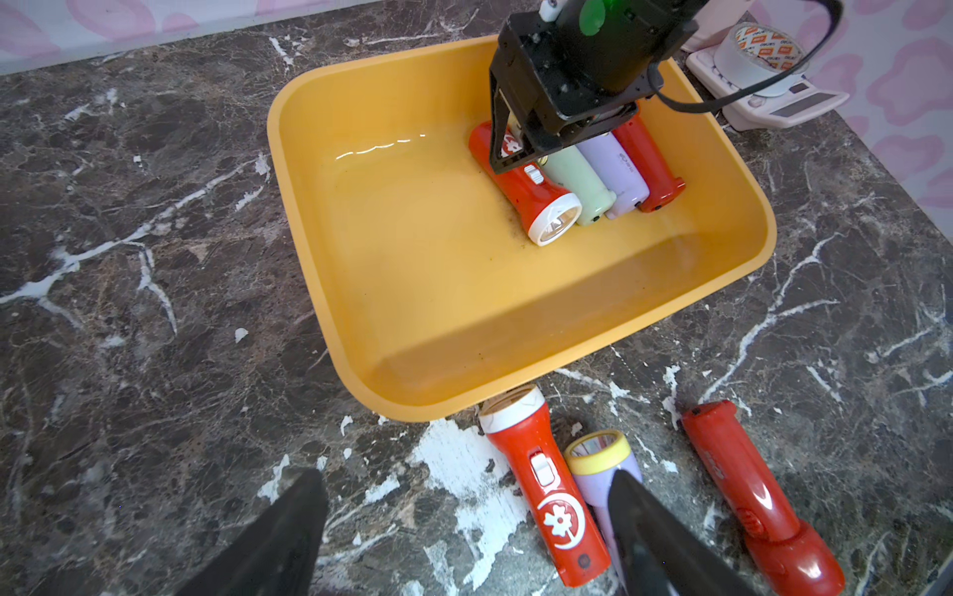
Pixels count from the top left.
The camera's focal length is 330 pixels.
Seen from the wrist camera, the red labelled flashlight at (792, 555) sits off the gripper axis vertically, at 6.3 inches down.
Measured sideways from the fingers, the position of the red white-labelled flashlight at (514, 414) is 1.2 inches to the right.
In this image, the red labelled flashlight at (792, 555) sits on the gripper's right.
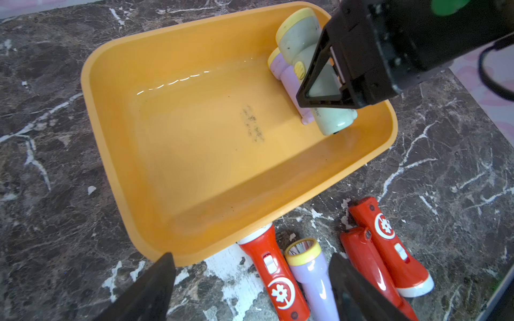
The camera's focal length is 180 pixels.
Measured sideways from the fingers, the position of the red white-labelled flashlight at (259, 245) is 0.3 inches to the right.
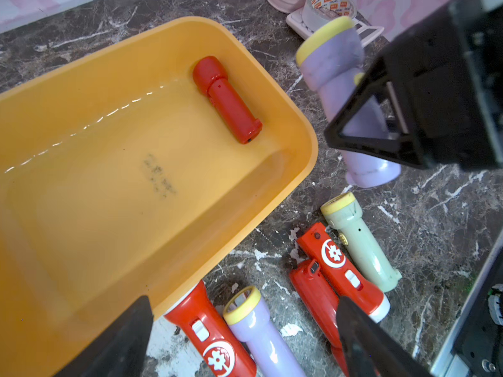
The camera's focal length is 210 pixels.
Measured sideways from the fingers, the position of the labelled red flashlight at (210, 77) is 1.8 inches to the left.
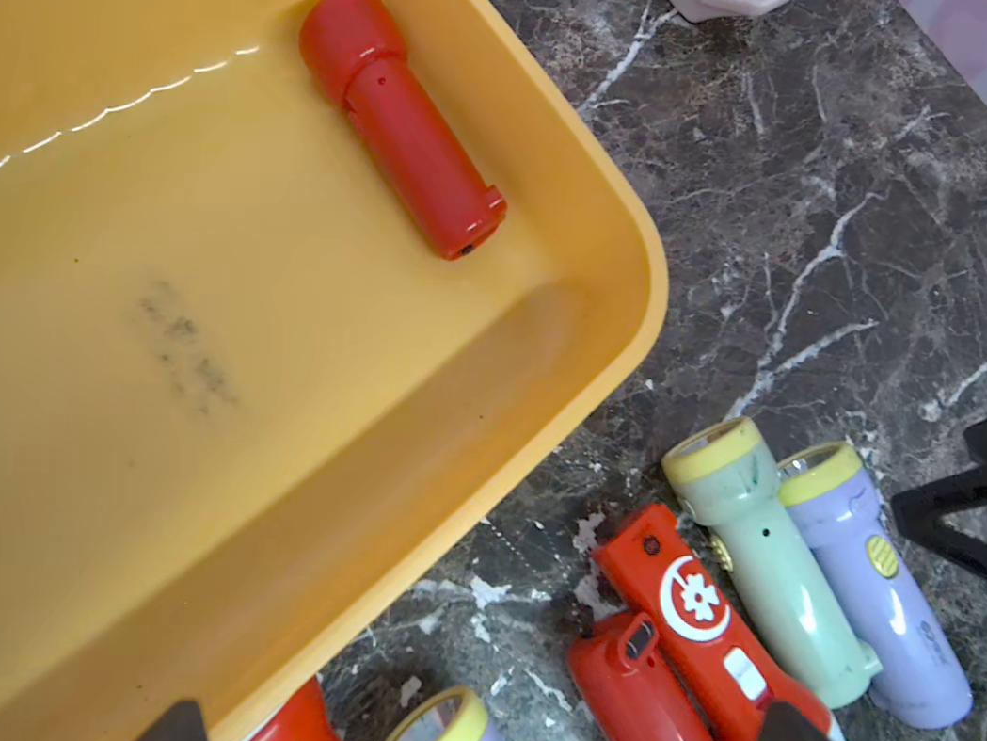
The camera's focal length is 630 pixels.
Measured sideways from the fingers, the position of the lilac flashlight at (830, 496) is 6.1 inches to the right.
